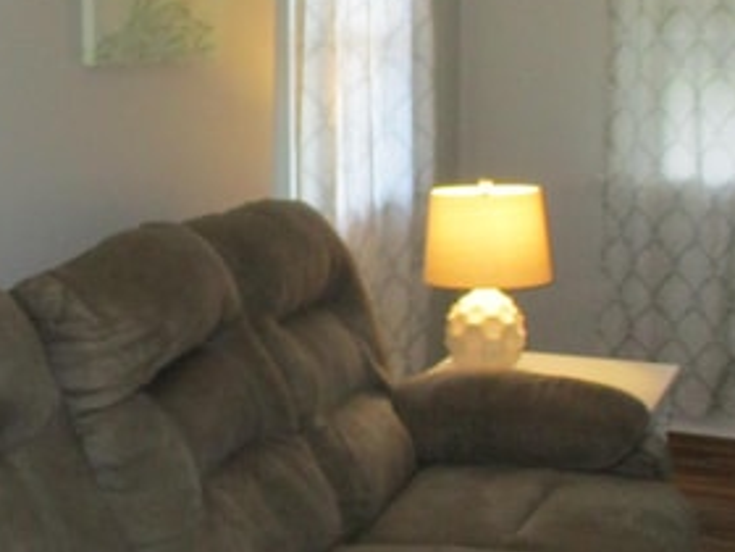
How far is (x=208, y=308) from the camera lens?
2.56 metres

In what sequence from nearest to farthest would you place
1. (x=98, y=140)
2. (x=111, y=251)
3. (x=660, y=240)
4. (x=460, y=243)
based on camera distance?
(x=111, y=251)
(x=98, y=140)
(x=460, y=243)
(x=660, y=240)

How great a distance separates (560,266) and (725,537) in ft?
4.67

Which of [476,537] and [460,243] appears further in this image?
[460,243]

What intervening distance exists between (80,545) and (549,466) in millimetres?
1392

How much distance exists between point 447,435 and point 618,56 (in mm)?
2257

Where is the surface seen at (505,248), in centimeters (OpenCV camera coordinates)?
(34, -7, 358)

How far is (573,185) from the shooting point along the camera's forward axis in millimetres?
5265

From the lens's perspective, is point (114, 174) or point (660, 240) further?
point (660, 240)

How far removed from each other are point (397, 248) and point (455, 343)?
2.55 ft

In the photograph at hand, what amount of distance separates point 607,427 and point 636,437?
0.07 metres

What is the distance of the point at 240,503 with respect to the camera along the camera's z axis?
97.5 inches

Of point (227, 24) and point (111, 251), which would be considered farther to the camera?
point (227, 24)

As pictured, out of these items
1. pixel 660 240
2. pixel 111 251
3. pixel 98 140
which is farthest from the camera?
pixel 660 240

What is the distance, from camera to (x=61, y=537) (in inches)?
79.8

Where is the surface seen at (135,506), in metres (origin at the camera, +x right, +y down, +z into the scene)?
(-0.38, 0.37, 2.26)

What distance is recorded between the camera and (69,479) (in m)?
2.11

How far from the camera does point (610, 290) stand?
5182mm

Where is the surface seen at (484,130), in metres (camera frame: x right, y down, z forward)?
(0.43, -0.55, 5.35)

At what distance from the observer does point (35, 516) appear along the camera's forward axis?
1989 mm

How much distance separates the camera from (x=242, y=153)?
3520 millimetres

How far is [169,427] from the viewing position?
2.37 meters

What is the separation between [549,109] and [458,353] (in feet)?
6.07
